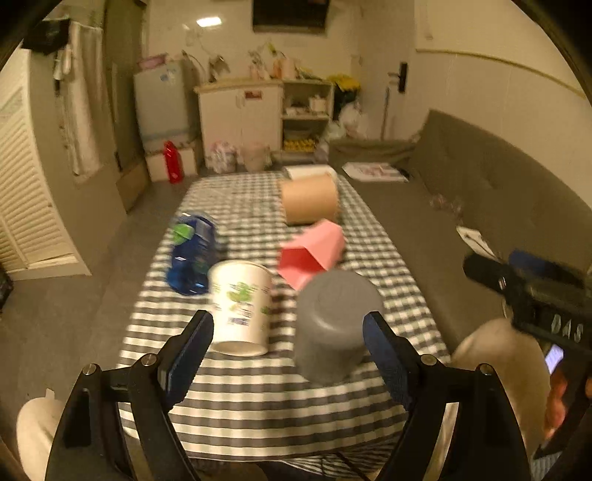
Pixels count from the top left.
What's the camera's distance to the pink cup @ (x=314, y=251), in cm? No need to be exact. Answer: 25cm
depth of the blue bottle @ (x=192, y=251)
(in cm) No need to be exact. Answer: 25cm
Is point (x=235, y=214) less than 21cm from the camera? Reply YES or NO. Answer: NO
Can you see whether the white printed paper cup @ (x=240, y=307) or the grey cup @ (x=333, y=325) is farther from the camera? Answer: The white printed paper cup
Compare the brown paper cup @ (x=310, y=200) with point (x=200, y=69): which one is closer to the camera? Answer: The brown paper cup @ (x=310, y=200)
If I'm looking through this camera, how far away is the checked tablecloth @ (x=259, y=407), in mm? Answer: 175mm
